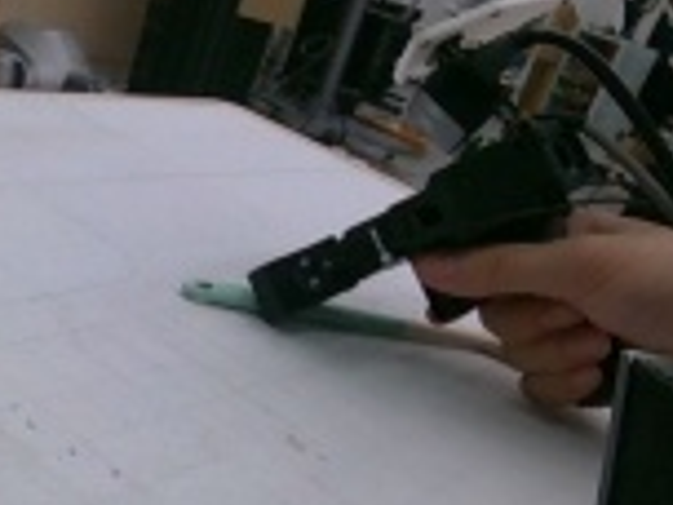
camera range gap pixel column 250, row 299 over pixel column 267, row 440 (inches)	3.8
pixel column 520, row 219 depth value (inches)	15.2
distance from camera to pixel column 2, row 281 (inches)	13.9
pixel column 2, row 281 ↔ pixel column 489, row 431 distance (inches)	7.8
camera depth of pixel column 95, row 201 (inches)	18.5
